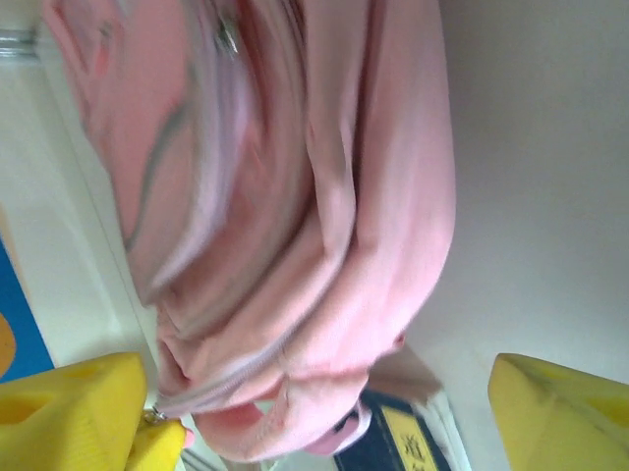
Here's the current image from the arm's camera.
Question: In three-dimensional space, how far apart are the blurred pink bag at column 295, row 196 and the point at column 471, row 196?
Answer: approx. 8.7 cm

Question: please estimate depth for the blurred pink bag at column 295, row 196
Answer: approx. 15.2 cm

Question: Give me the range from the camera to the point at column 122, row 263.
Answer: approx. 64.6 cm

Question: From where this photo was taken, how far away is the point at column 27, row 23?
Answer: approx. 57.2 cm

